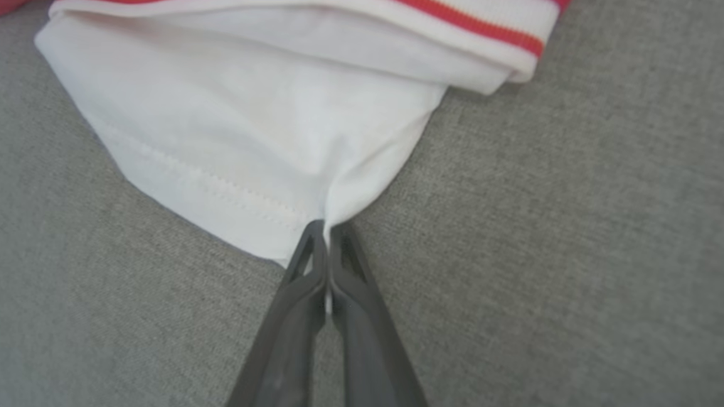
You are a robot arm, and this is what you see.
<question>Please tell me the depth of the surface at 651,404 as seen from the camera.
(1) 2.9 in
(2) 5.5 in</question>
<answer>(1) 2.9 in</answer>
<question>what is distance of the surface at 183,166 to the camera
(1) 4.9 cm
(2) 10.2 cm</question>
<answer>(2) 10.2 cm</answer>
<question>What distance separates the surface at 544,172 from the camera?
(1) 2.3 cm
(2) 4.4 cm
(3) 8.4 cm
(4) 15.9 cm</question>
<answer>(3) 8.4 cm</answer>
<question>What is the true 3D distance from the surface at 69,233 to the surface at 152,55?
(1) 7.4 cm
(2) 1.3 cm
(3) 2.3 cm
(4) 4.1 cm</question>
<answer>(1) 7.4 cm</answer>
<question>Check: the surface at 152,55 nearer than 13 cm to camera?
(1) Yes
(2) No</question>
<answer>(1) Yes</answer>
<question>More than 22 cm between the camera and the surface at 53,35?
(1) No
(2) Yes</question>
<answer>(1) No</answer>
